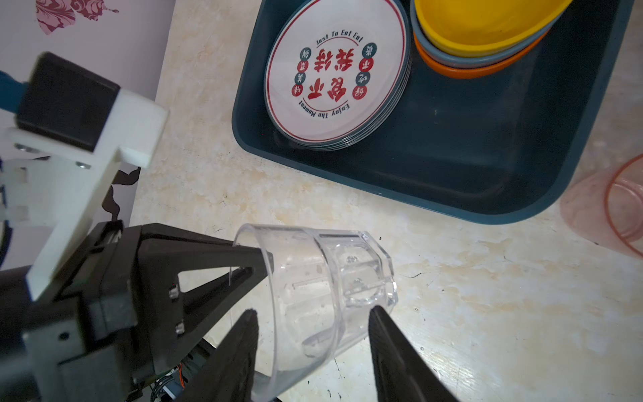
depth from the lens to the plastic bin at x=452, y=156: 25.5 centimetres
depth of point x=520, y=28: 17.0 centimetres
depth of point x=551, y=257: 21.5 centimetres
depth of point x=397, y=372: 6.6 centimetres
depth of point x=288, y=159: 27.1 centimetres
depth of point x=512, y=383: 22.1 centimetres
